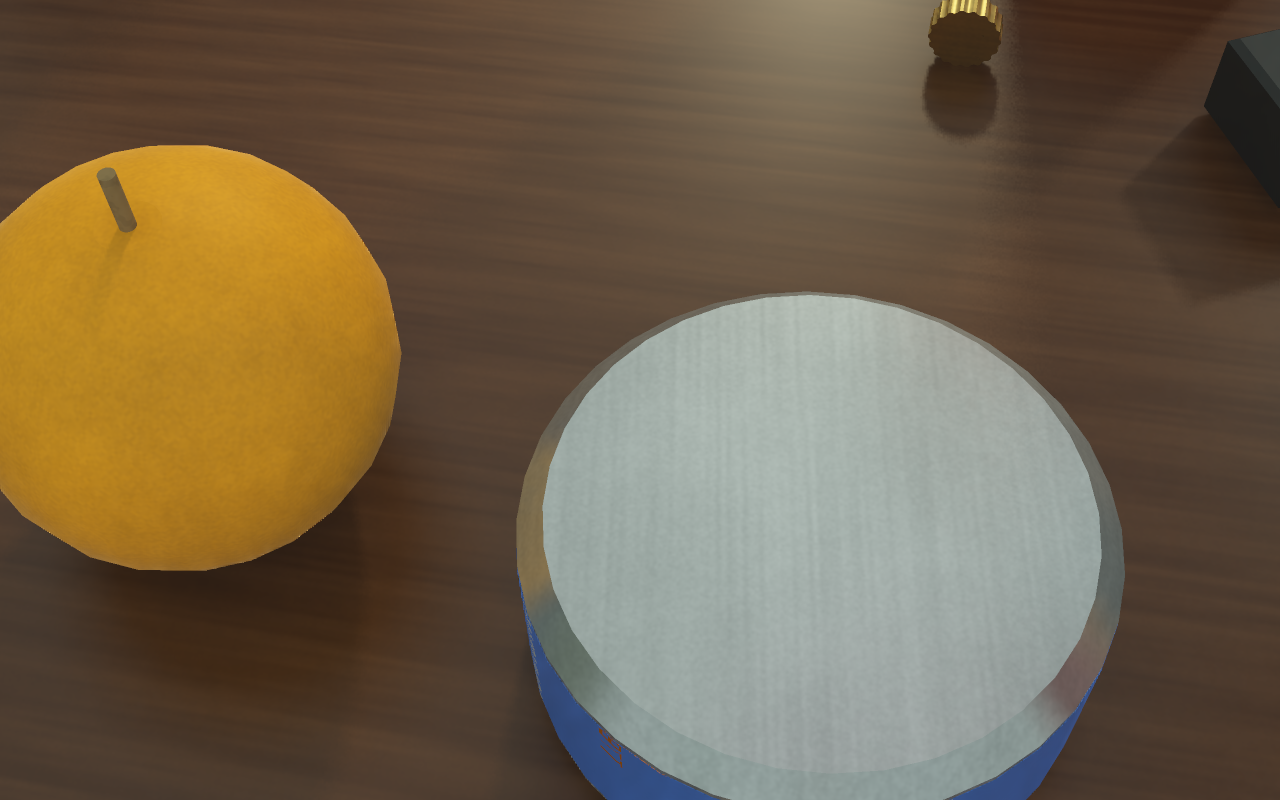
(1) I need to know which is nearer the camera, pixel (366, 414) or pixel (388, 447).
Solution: pixel (366, 414)
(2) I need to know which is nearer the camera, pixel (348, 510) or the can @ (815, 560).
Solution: the can @ (815, 560)
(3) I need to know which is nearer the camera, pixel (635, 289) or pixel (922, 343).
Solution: pixel (922, 343)
